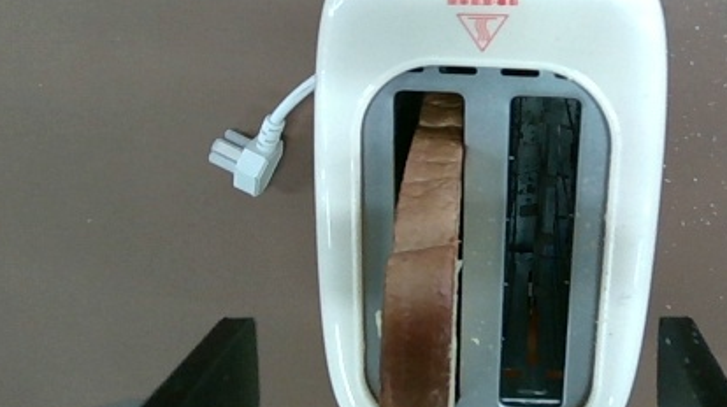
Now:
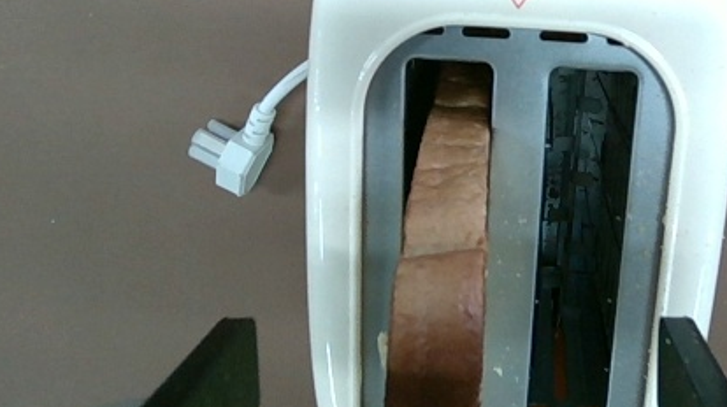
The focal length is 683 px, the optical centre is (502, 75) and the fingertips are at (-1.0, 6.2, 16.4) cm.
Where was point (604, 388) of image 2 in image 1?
[563, 353]
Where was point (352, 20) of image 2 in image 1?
[350, 61]
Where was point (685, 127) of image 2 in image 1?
[619, 143]
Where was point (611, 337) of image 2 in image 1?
[568, 312]
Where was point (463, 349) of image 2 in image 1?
[436, 320]
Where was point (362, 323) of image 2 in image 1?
[364, 303]
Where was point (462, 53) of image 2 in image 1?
[439, 86]
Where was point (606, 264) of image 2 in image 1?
[566, 251]
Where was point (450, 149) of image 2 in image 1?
[430, 165]
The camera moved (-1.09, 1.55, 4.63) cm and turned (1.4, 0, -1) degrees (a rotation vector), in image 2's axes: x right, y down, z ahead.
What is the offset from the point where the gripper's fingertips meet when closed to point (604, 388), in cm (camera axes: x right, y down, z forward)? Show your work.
Same point in image 1: (563, 353)
Lens distortion: small
Corrected for the turn = (563, 353) rotated by (-1.4, 0, 1) degrees = (559, 374)
Parallax in x = 559 − 604 = -45 px
Pixels from centre = 559 − 502 = 57 px
Depth = (focal length × move right − pixels from centre × move ahead) ÷ parallax = (683 × (-1.09) − 57 × 4.63) ÷ (-45) = (-744.47 − 263.91) ÷ (-45) = -1008.38 ÷ (-45) = 22.4 cm
Right of the camera = (x − centre x) × depth ÷ focal length = (604 − 502) × 22.4 ÷ 683 = 3.3 cm
Down from the camera = (y − centre y) × depth ÷ focal length = (388 − 75) × 22.4 ÷ 683 = 10.3 cm
Offset = (right, down, depth) − fingertips = (3.3, 10.3, 22.4) − (-1.0, 6.2, 16.4) = (4.3, 4.1, 6.0) cm
Between the fingers? no
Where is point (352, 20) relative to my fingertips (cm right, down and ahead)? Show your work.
Same point in image 1: (350, 61)
Lens distortion: small
Corrected for the turn = (350, 61) rotated by (-1.4, 0, 1) degrees = (350, 75)
Parallax in y = 75 − 20 = 55 px
Pixels from centre = 75 − 75 = 0 px
Depth = (focal length × move down − pixels from centre × move ahead) ÷ parallax = (683 × 1.55 − 0 × 4.63) ÷ 55 = (1058.65 − 0) ÷ 55 = 1058.65 ÷ 55 = 19.2 cm
Right of the camera = (x − centre x) × depth ÷ focal length = (352 − 502) × 19.2 ÷ 683 = -4.2 cm
Down from the camera = (y − centre y) × depth ÷ focal length = (20 − 75) × 19.2 ÷ 683 = -1.5 cm
Offset = (right, down, depth) − fingertips = (-4.2, -1.5, 19.2) − (-1.0, 6.2, 16.4) = (-3.2, -7.7, 2.8) cm
Between the fingers? no
